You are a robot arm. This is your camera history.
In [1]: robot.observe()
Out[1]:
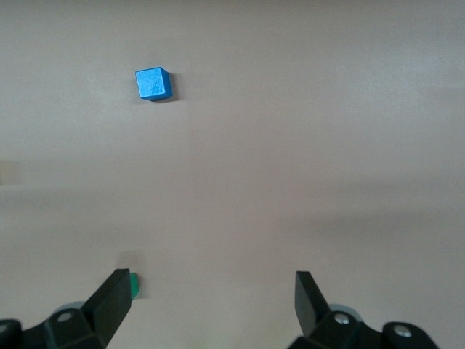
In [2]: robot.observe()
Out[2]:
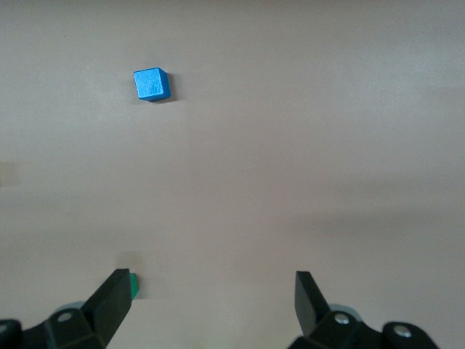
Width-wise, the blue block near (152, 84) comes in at six centimetres.
